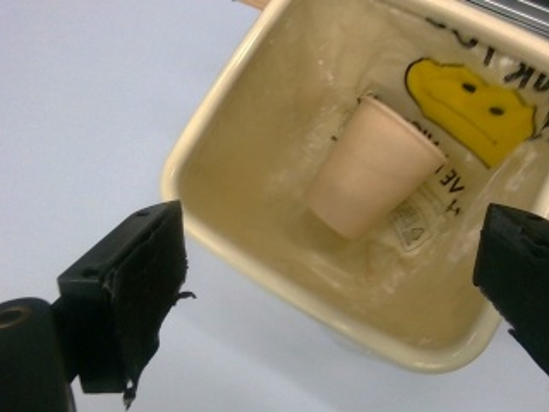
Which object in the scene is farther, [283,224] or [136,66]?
[136,66]

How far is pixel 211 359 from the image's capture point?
29.1 centimetres

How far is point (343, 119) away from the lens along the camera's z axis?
0.993 ft

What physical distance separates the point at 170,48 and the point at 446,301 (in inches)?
12.74

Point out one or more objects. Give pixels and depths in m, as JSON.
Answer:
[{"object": "cup", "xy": [371, 169], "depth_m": 0.233}]

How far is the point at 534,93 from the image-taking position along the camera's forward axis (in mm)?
176

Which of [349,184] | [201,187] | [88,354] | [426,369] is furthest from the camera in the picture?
[349,184]

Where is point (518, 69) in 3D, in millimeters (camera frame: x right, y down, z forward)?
(118, -66, 173)

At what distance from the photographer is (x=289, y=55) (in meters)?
0.214

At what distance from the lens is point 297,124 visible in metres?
0.286

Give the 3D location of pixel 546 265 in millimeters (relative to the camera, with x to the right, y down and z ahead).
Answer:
(52, 11, 69)

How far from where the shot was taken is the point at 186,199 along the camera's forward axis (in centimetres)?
17.5

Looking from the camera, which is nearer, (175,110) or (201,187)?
(201,187)

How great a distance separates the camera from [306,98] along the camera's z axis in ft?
0.879

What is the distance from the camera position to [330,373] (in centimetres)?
27.8

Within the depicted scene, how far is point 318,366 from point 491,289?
221mm

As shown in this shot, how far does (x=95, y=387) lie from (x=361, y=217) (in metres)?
0.199
